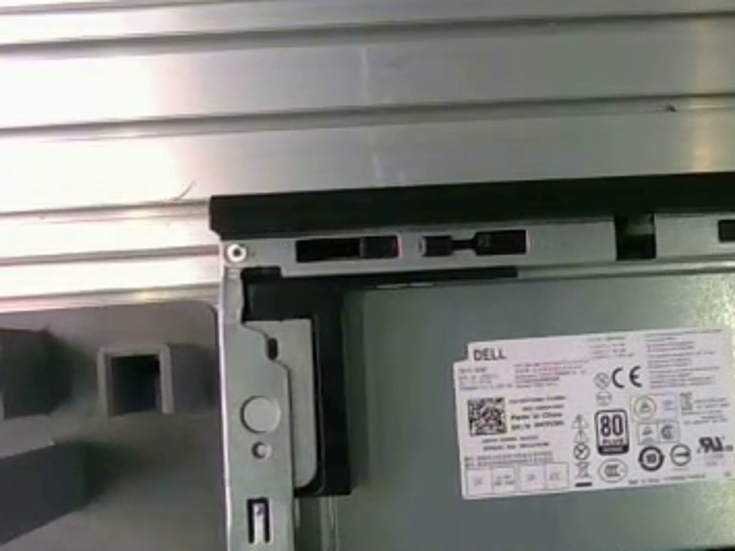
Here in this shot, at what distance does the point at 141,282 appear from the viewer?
0.389 m

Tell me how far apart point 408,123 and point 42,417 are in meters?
0.216

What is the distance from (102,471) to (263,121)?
0.582 ft

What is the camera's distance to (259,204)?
0.706 ft

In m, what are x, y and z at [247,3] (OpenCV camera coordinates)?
(-0.056, -0.128, 0.399)

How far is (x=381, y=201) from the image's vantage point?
0.705 feet

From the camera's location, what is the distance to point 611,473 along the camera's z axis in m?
0.216

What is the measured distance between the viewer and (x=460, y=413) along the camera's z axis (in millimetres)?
220

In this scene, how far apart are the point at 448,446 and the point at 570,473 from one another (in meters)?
0.034

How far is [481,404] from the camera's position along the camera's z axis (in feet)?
0.721

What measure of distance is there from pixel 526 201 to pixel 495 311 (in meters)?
0.031

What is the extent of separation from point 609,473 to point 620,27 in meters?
0.250

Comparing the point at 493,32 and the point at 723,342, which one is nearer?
the point at 723,342

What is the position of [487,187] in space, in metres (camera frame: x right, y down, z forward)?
(0.032, -0.023, 0.215)

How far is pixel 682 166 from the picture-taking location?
38.2cm

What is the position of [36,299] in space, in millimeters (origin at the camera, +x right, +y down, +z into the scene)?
(-153, 12, 392)

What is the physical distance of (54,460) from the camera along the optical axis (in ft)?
1.150

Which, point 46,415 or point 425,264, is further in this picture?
point 46,415

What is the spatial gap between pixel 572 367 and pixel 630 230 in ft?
0.131

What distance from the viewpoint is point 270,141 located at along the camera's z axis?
1.287 ft
